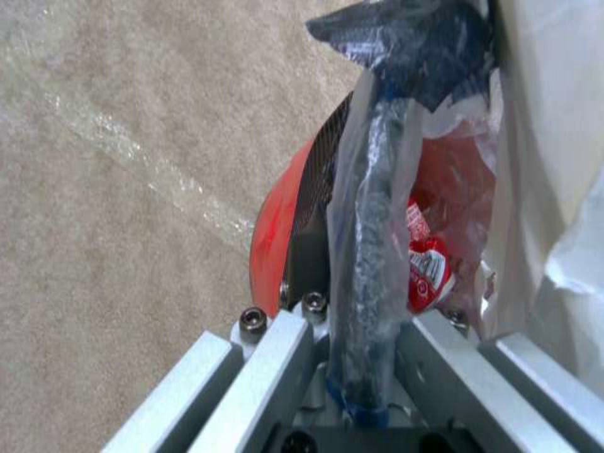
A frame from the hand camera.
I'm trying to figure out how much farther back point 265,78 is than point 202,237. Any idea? The depth of point 265,78 exceeds that of point 202,237 by 12.2cm.
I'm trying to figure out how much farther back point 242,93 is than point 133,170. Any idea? The depth of point 242,93 exceeds that of point 133,170 by 10.2cm.
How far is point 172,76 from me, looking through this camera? Relative to the camera, point 172,76 sits at a depth of 48.5cm.
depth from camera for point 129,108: The image puts point 129,108 at a depth of 44.5cm.
